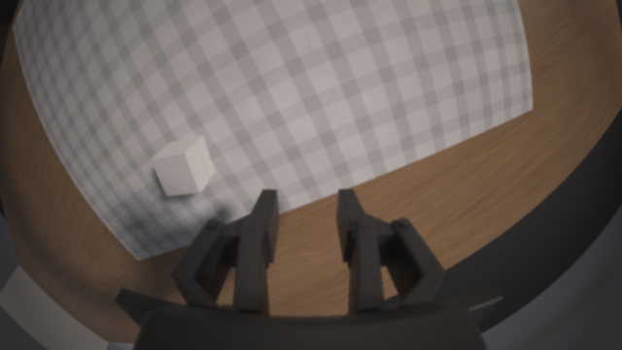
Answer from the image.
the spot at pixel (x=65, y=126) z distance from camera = 4.7 in
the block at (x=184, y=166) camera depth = 4.5 in
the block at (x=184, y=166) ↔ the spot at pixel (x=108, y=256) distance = 9.6 in
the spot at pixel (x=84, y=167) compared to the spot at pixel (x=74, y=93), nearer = the spot at pixel (x=74, y=93)
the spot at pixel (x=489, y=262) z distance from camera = 49.6 in
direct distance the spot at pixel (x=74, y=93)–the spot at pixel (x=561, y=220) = 106.2 in
